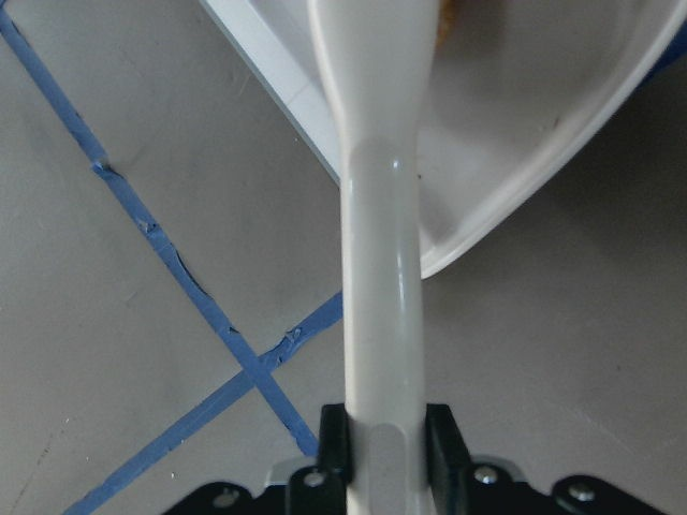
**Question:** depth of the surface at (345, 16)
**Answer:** Approx. 142 millimetres

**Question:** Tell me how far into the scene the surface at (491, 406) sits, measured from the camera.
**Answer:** Approx. 211 millimetres

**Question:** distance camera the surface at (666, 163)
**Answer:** Approx. 185 millimetres

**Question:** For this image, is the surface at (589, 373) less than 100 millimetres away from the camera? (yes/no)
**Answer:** No

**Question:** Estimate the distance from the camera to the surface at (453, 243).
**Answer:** Approx. 208 millimetres

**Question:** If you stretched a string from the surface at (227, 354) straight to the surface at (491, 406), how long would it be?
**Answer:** Approx. 125 millimetres

